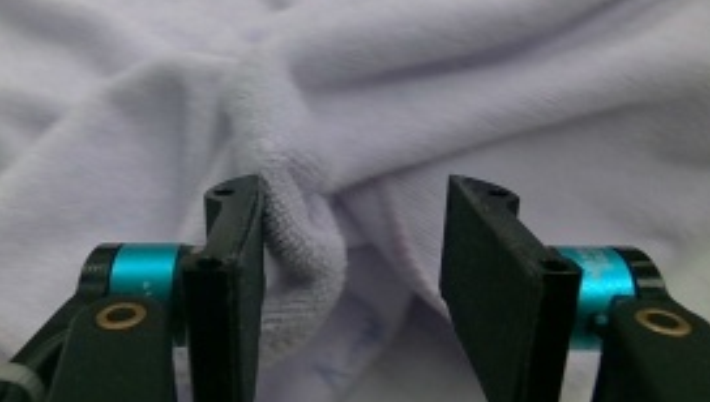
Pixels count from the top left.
the depth at the surface at (533, 338)? Tell me briefly. The surface at (533, 338) is at a depth of 7.4 centimetres.
Does the camera see the surface at (619, 275) from a shorter distance than the surface at (411, 351)? Yep
how far away is the surface at (53, 293) from the camera in this shot
Tell me briefly. The range from the camera to the surface at (53, 293) is 14.0 centimetres.
Could you estimate how far the surface at (16, 113) is from the camera? Tell me briefly. The camera is separated from the surface at (16, 113) by 19.3 centimetres.
What's the depth of the surface at (27, 217) in this frame? Tell me briefly. The camera is separated from the surface at (27, 217) by 14.6 centimetres.
Estimate the camera's range to the surface at (108, 270). Tell me briefly. The distance from the camera to the surface at (108, 270) is 7.8 centimetres.
